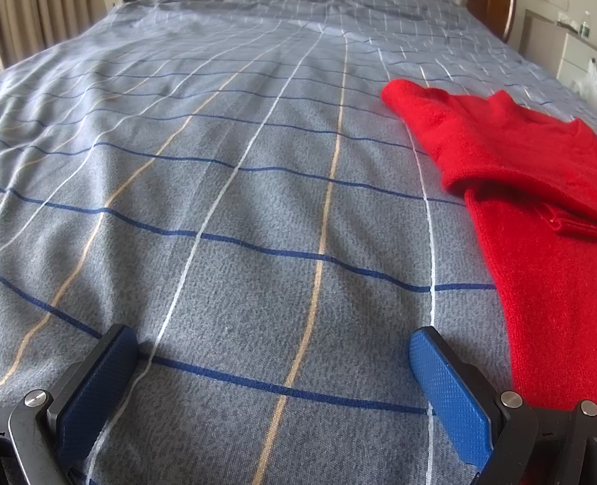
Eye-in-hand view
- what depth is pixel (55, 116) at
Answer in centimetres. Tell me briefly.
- From where the picture was taken, pixel (55, 116) is about 21.8 cm away.
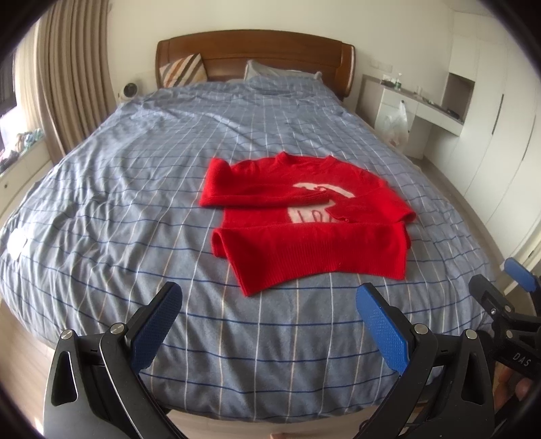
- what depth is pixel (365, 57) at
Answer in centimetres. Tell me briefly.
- From where the picture was taken, pixel (365, 57) is about 136.9 cm away.
